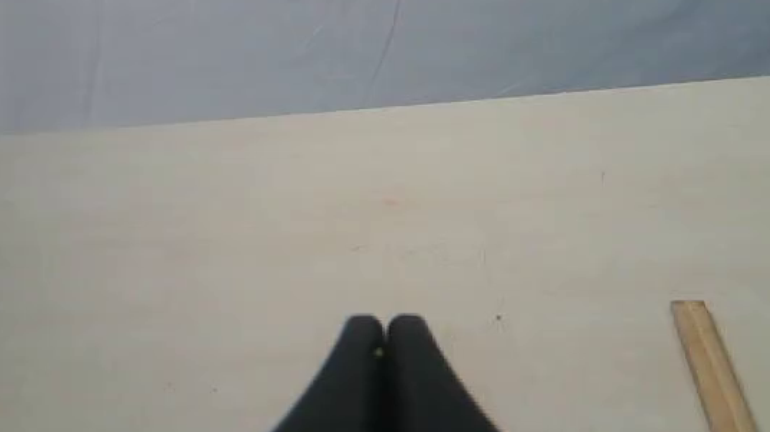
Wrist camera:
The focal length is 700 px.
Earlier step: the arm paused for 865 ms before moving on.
How far would the fingers have to move in a straight line to touch the stick at pixel [720, 386]? -> 298mm
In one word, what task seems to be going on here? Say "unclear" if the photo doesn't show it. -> Unclear
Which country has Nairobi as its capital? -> Nairobi is the capital of Kenya.
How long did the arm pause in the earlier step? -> The arm paused for 865 ms.
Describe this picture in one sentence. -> A dark two-fingered gripper is over a mostly bare, pale tabletop with a brown wooden strip at the lower right and a grey-blue backdrop behind.
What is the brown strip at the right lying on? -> It is lying on a pale, flat surface that looks like wood.
